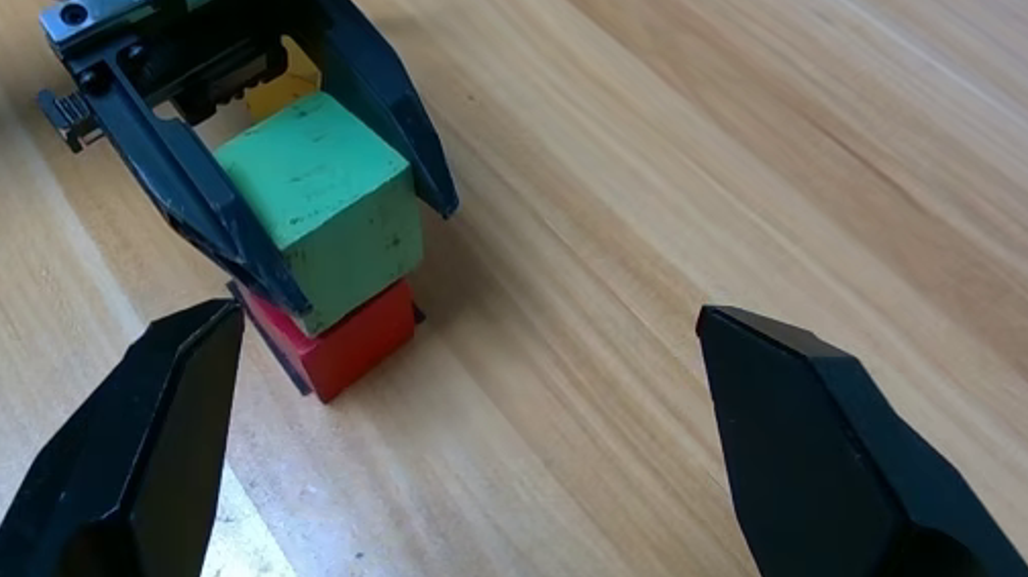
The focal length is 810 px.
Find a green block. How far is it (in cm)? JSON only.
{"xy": [323, 202], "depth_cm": 19.9}
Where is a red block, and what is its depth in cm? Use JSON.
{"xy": [362, 345], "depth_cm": 25.3}
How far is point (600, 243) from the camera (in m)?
0.286
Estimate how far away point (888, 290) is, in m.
0.265
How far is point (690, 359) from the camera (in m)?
0.260
